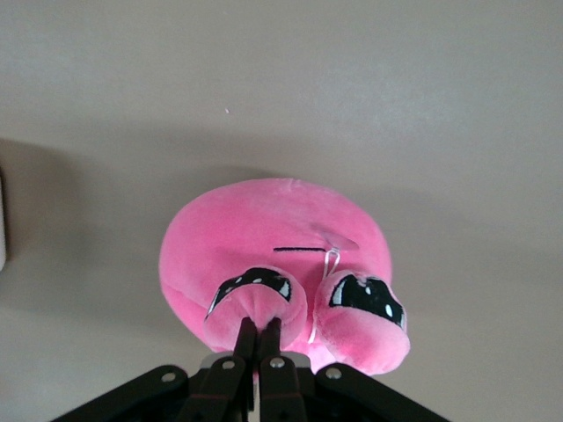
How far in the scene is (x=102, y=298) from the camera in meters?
0.504

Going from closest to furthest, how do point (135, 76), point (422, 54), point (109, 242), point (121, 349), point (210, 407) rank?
point (210, 407) → point (422, 54) → point (135, 76) → point (109, 242) → point (121, 349)

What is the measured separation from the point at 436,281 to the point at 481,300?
6.7 centimetres

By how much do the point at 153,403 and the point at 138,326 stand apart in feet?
1.525

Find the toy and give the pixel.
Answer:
(273, 238)

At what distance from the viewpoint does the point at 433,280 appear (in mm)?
455

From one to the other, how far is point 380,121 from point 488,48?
0.459 ft

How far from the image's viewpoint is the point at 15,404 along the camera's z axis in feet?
1.873

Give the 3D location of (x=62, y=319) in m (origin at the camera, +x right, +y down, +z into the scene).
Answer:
(-0.342, 0.166, 0.520)

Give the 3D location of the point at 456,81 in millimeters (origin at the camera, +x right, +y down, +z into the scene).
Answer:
(200, -152, 390)

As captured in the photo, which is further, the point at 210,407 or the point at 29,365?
the point at 29,365

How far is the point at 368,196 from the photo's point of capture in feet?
1.423

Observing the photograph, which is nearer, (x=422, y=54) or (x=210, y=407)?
(x=210, y=407)

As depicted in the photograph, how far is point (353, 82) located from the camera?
400 mm

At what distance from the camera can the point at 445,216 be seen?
1.418ft

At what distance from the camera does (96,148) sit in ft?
1.462

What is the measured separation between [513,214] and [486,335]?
17.6cm

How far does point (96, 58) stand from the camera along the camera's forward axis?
0.416 m
